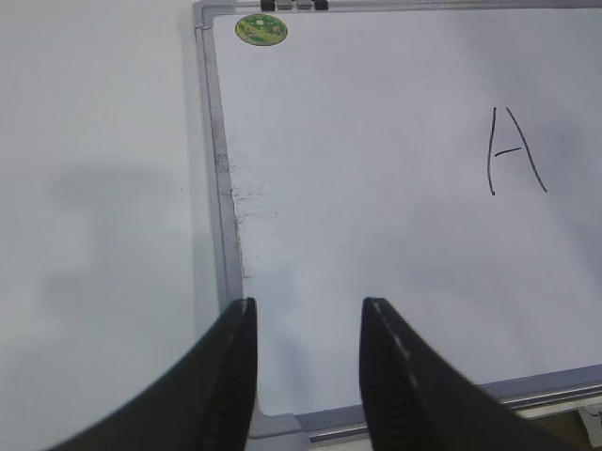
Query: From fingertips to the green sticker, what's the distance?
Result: about 43.8 cm
